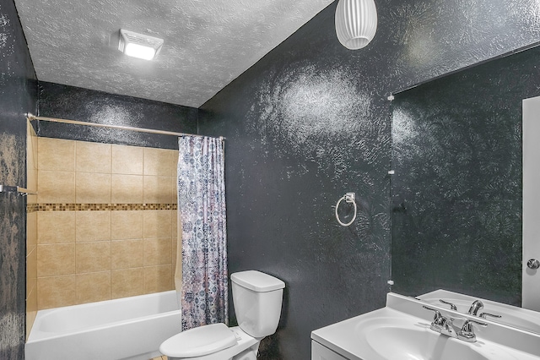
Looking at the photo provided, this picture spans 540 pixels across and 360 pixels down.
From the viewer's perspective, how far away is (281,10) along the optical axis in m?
1.86

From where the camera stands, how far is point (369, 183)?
1.54 metres

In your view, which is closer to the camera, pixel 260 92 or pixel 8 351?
pixel 8 351

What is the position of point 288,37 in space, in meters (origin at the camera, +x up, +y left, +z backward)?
(0.97, -0.12, -2.17)

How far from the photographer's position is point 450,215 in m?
1.24

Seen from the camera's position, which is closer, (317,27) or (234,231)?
(317,27)

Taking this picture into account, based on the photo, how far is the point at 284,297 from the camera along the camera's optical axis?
214 centimetres

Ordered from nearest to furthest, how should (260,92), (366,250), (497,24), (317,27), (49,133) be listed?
1. (497,24)
2. (366,250)
3. (317,27)
4. (260,92)
5. (49,133)

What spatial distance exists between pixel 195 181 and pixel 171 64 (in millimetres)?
989

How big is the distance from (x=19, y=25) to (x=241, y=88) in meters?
1.54

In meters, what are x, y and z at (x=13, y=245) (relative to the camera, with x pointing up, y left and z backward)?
(-0.38, 1.49, -1.84)

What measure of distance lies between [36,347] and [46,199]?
1.27 metres

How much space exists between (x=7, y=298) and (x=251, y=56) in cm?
215

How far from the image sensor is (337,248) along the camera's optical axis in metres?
1.72

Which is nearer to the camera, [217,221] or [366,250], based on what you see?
[366,250]

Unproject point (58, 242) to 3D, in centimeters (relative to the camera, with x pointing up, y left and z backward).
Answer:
(-59, 200, -300)

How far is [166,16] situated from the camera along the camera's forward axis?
6.26 ft

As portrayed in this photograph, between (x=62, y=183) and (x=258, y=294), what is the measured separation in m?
2.26

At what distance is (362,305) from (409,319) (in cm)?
30

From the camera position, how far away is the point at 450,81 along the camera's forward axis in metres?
1.23

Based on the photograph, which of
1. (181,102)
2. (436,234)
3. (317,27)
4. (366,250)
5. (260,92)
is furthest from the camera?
(181,102)

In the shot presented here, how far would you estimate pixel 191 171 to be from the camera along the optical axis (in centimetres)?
282

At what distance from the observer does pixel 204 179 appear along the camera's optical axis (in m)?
2.87
